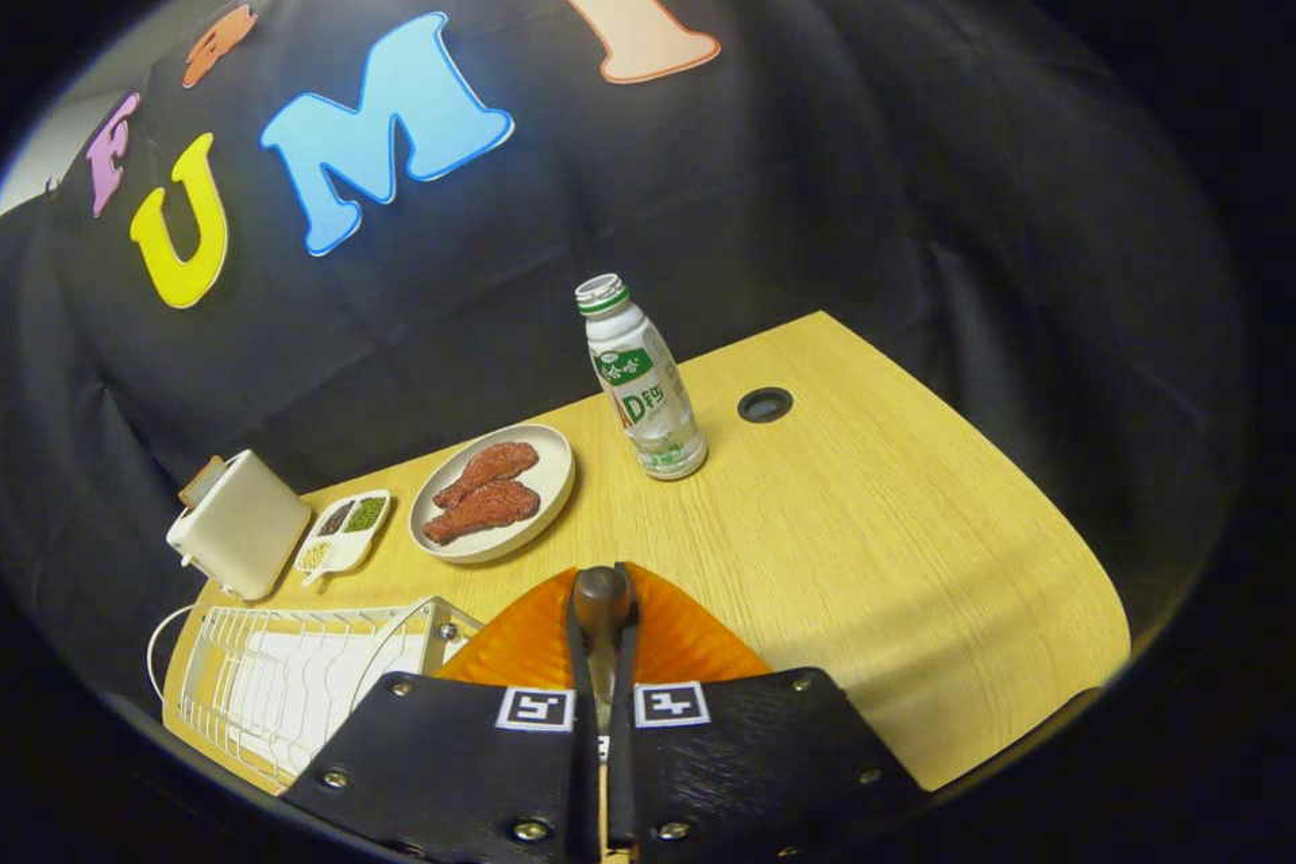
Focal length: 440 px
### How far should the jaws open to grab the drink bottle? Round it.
Maybe 6 cm.

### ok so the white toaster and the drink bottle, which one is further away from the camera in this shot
That would be the white toaster.

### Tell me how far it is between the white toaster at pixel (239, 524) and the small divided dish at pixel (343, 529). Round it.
16 cm or so.

